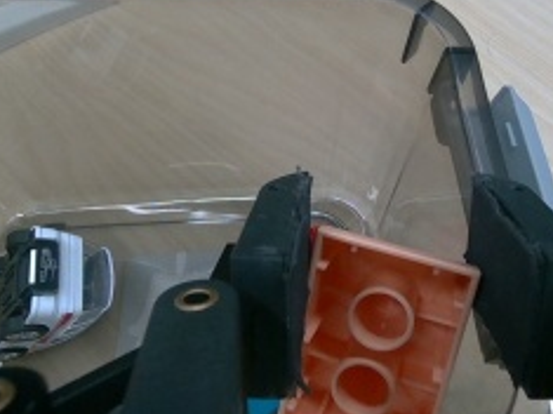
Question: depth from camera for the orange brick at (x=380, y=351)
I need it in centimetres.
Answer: 9.4

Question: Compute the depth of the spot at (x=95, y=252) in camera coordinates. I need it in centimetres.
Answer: 24.2

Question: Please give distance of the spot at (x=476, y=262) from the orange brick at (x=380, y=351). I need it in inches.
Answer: 1.0

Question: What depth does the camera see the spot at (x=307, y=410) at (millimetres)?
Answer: 95

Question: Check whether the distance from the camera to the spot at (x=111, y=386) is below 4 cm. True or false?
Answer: False

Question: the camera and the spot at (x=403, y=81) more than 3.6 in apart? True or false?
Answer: True

